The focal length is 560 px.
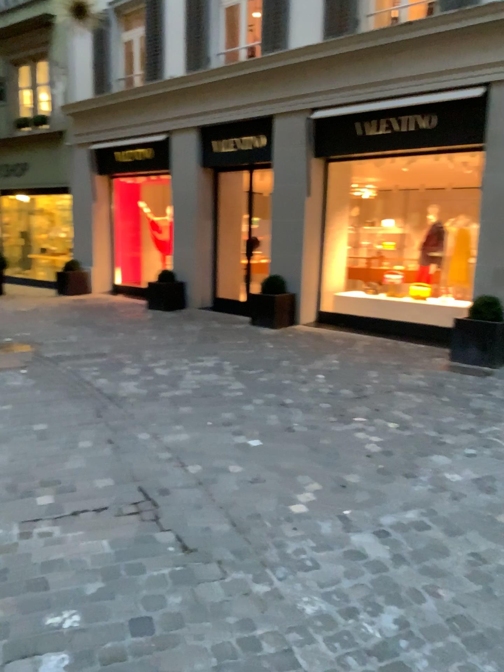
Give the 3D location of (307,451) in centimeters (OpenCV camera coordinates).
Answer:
(36, 78, 355)

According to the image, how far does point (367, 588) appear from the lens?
2.17m

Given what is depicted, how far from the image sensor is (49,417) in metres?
4.06

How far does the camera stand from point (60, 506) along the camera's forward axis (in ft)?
9.00

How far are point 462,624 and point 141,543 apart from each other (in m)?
1.31

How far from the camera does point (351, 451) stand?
11.7ft

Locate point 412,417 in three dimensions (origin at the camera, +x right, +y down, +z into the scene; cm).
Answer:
(122, 67, 425)

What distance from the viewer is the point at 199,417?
419 centimetres

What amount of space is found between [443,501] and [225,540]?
1.18 metres

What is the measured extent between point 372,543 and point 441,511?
1.66 ft

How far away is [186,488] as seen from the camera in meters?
3.01

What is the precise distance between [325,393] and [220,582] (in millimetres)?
2800

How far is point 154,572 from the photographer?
2238 mm

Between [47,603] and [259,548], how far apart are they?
2.88ft

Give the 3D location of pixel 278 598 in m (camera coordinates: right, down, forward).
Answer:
(0.10, 1.01, 2.10)

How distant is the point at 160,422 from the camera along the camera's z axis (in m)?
4.05

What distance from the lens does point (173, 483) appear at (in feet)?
10.1
